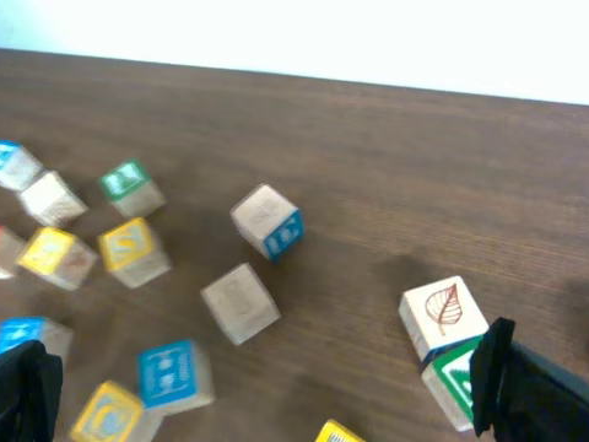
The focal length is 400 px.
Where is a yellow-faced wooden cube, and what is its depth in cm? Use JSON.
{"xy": [133, 253], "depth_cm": 25.3}
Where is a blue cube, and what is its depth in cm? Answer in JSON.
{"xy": [177, 387], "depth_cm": 20.2}
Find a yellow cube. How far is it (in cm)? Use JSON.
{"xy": [114, 419], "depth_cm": 19.9}
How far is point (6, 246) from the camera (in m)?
0.30
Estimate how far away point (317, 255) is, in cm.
25.4
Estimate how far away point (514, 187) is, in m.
0.25
